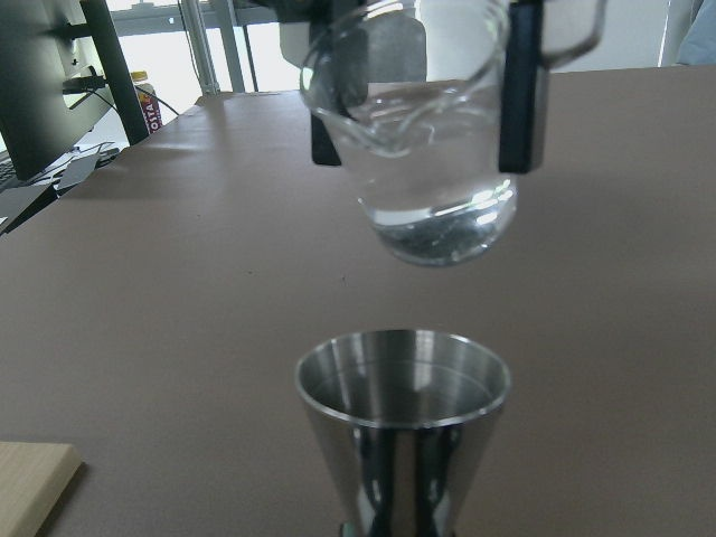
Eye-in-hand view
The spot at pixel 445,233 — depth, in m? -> around 0.120 metres
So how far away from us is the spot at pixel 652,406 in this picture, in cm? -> around 32.7 centimetres
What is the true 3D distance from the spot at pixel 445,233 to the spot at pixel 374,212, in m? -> around 0.018 metres
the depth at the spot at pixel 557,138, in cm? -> around 75.7 centimetres
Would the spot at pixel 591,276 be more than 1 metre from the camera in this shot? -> no
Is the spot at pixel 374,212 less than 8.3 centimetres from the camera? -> no
